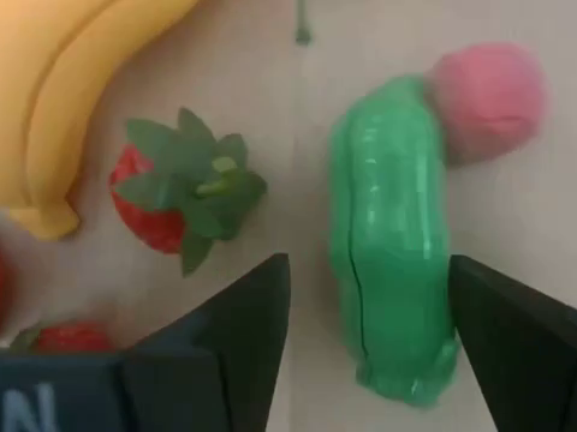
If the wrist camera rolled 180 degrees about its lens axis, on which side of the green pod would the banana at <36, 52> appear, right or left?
right

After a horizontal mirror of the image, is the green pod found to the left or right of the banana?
left

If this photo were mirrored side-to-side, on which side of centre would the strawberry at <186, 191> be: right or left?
right

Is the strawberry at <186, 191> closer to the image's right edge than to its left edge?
no

